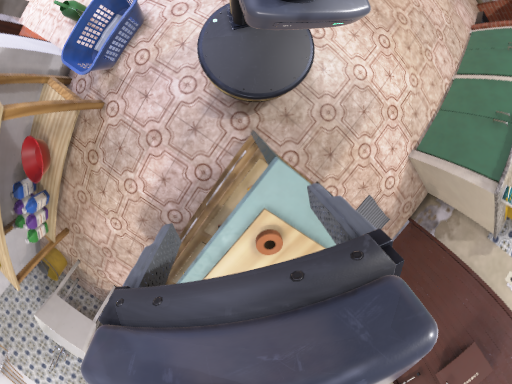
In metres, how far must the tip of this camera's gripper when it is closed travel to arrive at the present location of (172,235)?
0.06

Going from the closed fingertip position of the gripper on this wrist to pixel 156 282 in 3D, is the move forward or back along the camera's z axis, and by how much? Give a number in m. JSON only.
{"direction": "back", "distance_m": 0.050}

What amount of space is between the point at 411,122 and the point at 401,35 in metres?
0.74

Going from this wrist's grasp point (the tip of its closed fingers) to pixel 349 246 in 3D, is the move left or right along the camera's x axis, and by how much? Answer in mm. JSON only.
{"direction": "right", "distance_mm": 45}

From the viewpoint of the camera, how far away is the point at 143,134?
1113 mm

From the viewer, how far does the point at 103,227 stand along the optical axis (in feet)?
4.38

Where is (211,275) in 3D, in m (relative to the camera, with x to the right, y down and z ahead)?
(-0.110, 0.206, 0.454)

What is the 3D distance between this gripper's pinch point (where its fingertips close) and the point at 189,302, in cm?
10.0

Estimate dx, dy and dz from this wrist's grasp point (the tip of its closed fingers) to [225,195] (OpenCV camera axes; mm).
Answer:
(-93, -7, 529)

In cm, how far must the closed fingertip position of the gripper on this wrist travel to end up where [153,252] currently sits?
7.1

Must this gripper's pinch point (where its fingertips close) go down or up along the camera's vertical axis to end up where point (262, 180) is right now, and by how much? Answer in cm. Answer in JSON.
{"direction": "up", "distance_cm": 4.1}

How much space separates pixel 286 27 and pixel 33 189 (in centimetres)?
192.8

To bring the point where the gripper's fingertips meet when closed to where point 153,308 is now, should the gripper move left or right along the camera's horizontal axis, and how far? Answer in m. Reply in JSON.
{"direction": "left", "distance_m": 0.024}

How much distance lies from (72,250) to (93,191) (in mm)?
923

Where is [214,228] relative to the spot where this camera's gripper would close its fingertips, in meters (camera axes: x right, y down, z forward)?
(-0.141, 0.116, 0.565)

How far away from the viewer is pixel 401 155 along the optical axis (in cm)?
129.3

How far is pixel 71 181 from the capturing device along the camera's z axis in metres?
1.16

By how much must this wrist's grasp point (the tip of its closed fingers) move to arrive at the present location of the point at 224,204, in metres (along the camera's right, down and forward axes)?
(-0.097, 0.024, 0.532)

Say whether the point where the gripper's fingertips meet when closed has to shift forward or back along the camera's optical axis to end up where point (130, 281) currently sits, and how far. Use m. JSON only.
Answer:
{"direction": "back", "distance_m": 0.064}

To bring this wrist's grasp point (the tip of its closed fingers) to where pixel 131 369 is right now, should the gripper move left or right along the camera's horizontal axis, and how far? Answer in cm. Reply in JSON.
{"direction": "left", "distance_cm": 2.3}
